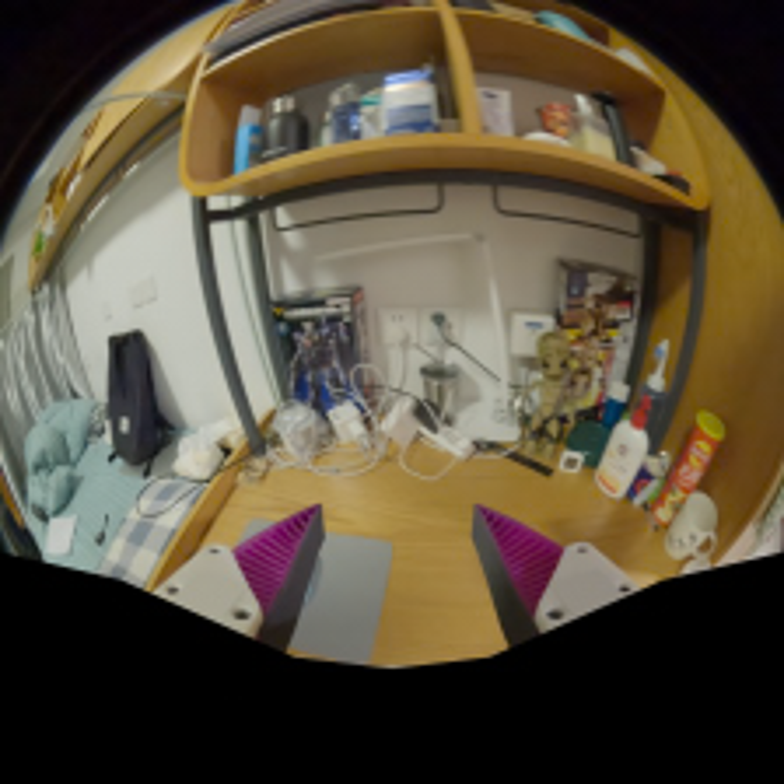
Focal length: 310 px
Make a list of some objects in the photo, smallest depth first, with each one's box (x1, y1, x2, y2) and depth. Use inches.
1. gray mouse pad: [290, 532, 392, 665], 13.0 in
2. white bottle: [595, 396, 651, 497], 15.5 in
3. white power strip: [420, 427, 476, 458], 23.2 in

